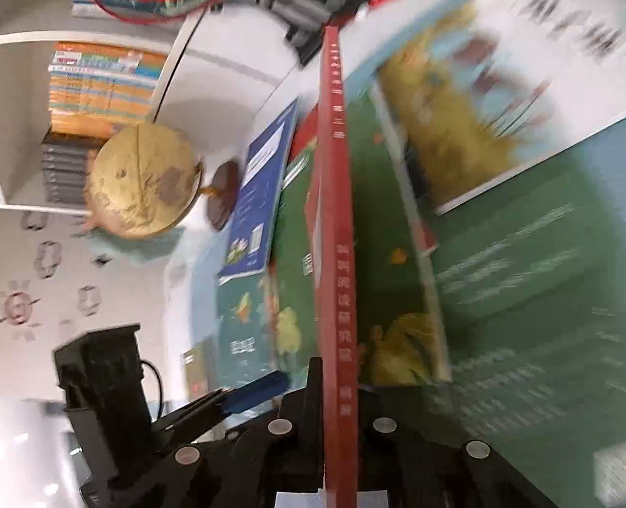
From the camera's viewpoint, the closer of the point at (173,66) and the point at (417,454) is the point at (417,454).
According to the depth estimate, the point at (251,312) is 33.8 centimetres from the camera.
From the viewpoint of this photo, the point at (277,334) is 28.6 centimetres away.
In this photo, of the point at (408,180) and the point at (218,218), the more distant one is the point at (218,218).
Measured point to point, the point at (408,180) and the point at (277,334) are 18.8 centimetres apart.
